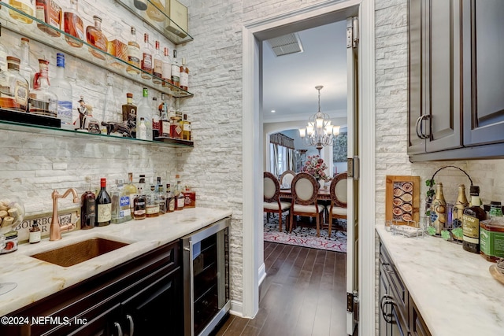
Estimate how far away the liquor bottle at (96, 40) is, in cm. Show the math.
Opposite edges: (93, 15), (102, 60)
True size: about 27.7 cm
Size in the image = sqrt((102 - 93)^2 + (60 - 15)^2) = 46 px
Focal length: about 220 px
Distance = focal length * true size / size in the image = 220 * 27.7 / 46 = 132.5 cm
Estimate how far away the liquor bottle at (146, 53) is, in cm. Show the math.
Opposite edges: (146, 33), (146, 79)
True size: about 35.1 cm
Size in the image = 79 - 33 = 46 px
Distance = focal length * true size / size in the image = 220 * 35.1 / 46 = 167.9 cm
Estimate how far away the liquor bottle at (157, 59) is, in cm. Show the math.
Opposite edges: (158, 41), (157, 84)
True size: about 34.5 cm
Size in the image = sqrt((158 - 157)^2 + (84 - 41)^2) = 43 px
Distance = focal length * true size / size in the image = 220 * 34.5 / 43 = 176.5 cm
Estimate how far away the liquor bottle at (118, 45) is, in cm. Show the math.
Opposite edges: (117, 22), (117, 68)
True size: about 31.8 cm
Size in the image = 68 - 22 = 46 px
Distance = focal length * true size / size in the image = 220 * 31.8 / 46 = 152.1 cm
